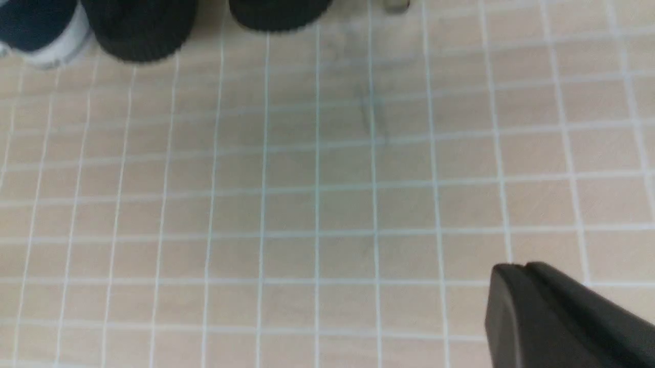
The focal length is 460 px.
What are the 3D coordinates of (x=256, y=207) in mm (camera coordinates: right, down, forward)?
(-69, 13, 394)

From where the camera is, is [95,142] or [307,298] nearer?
[307,298]

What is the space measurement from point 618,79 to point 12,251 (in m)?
0.553

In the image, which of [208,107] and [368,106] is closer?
[368,106]

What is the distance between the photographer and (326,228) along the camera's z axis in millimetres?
374

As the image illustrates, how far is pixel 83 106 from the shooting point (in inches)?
18.54

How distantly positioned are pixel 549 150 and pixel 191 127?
30.6 cm

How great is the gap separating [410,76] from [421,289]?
0.175m

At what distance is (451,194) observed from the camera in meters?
0.355

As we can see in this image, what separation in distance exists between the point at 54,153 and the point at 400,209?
0.352 metres

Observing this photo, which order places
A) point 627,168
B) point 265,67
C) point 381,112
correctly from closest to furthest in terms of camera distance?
point 627,168
point 381,112
point 265,67

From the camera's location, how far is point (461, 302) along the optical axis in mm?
334

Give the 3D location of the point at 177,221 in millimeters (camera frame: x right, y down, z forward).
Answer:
(-141, 25, 411)

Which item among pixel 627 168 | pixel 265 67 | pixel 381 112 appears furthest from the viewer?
pixel 265 67

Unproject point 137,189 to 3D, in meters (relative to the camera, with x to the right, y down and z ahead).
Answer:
(-0.184, -0.003, 0.430)

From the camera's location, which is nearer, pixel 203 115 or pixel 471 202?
pixel 471 202

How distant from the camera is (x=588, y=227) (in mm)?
324

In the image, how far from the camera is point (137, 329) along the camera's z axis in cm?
39.8

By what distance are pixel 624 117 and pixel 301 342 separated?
0.290 metres

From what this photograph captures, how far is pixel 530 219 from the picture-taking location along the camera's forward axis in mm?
335

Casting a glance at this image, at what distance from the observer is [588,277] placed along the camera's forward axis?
12.47 inches

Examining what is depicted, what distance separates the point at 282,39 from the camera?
43.1 centimetres

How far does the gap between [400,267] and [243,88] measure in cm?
21.7
